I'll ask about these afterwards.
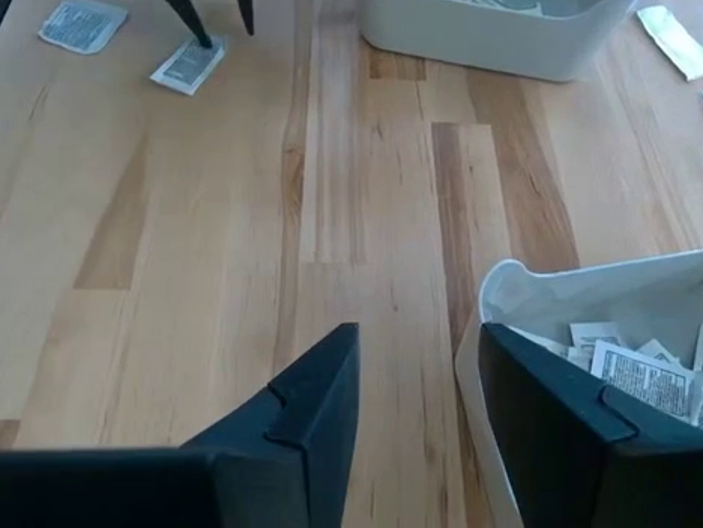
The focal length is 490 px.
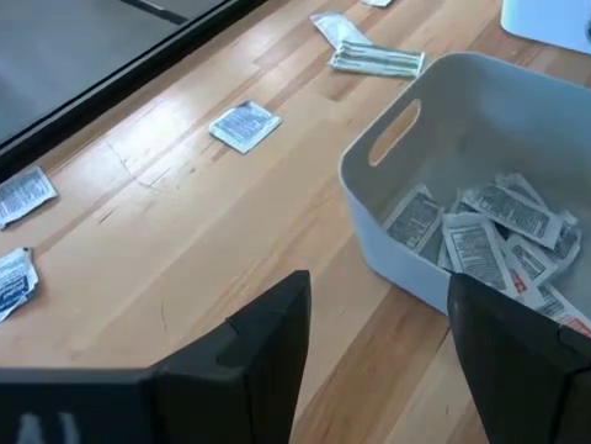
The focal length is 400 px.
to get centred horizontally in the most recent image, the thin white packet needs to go left.
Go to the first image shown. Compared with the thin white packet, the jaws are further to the right in the image.
